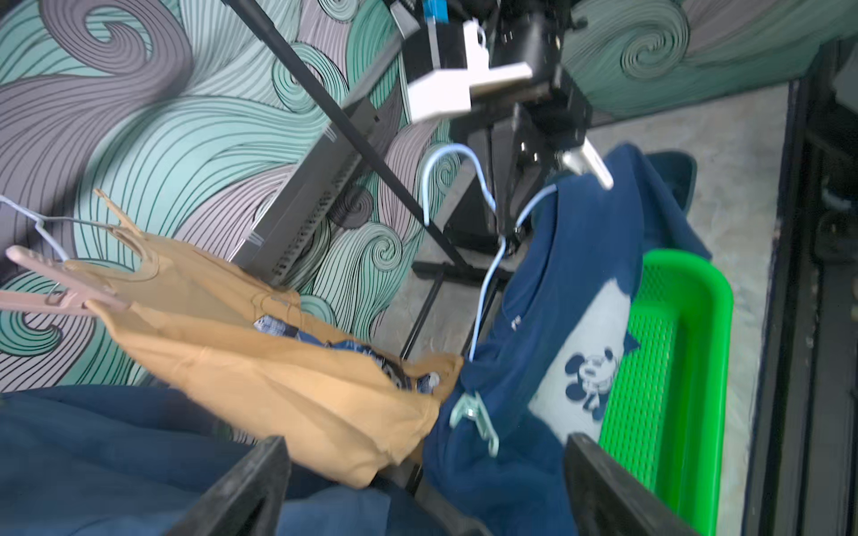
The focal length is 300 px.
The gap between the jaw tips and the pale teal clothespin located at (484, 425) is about 7.5 inches.
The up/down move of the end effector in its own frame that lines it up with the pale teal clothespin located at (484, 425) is 5.6 inches down.
